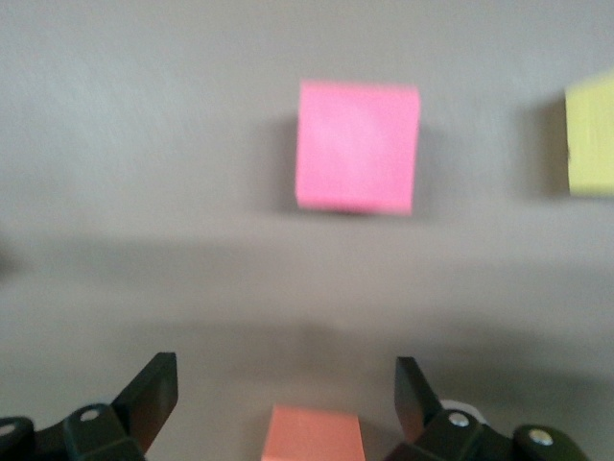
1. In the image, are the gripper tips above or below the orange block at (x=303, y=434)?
In the image, the gripper tips are above the orange block at (x=303, y=434).
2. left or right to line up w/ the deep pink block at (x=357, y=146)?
Right, that's it.
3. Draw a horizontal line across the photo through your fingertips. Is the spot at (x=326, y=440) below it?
Yes.
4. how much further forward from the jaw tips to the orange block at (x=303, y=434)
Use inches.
Estimated 2.7 inches.
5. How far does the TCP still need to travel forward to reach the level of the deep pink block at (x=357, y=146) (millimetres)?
About 29 millimetres, forward only.
